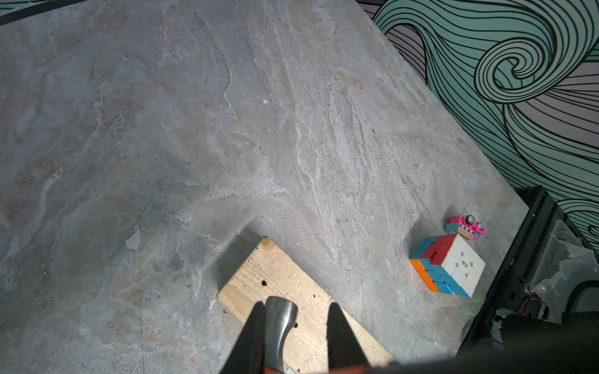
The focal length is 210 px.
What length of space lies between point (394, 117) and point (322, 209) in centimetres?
22.7

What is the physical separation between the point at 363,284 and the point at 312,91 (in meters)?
0.295

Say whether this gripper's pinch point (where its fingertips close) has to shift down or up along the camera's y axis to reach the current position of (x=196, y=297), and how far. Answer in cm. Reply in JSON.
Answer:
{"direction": "down", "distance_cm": 6.4}

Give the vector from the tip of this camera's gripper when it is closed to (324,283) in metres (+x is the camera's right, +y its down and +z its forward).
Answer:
(0.039, 0.066, 0.187)

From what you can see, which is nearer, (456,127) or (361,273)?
(361,273)

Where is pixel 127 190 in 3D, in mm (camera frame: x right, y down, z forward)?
(-201, 0, 251)

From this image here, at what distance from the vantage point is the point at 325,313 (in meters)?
0.235

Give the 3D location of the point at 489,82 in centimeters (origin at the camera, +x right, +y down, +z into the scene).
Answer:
(38.7, -20.4, 41.8)

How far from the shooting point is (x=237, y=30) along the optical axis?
34.5cm

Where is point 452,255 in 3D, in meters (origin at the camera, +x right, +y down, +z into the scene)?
(0.209, 0.080, 0.279)

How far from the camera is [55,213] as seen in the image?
0.229 m

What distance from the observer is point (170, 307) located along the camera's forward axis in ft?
0.767

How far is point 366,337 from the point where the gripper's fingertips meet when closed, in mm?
197

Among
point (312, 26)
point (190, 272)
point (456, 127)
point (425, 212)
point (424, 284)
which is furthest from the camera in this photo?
point (456, 127)

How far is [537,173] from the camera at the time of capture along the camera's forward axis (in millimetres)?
446

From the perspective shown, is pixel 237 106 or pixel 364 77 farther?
pixel 364 77

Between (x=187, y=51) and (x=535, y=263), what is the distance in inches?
26.84

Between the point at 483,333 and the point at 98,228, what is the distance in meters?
0.540

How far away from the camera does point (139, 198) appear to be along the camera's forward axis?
0.252 meters

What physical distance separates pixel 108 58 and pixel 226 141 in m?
0.187

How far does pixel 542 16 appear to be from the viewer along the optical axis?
1.083ft

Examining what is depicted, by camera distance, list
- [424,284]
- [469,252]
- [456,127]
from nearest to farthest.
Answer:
[469,252]
[424,284]
[456,127]

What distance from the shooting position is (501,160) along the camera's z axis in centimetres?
47.8

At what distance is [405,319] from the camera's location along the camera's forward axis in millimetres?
300

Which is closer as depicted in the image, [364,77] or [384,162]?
[384,162]

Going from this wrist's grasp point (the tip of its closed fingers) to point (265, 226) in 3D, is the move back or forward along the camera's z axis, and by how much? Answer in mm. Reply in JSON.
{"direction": "forward", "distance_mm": 186}

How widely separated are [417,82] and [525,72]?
172 mm
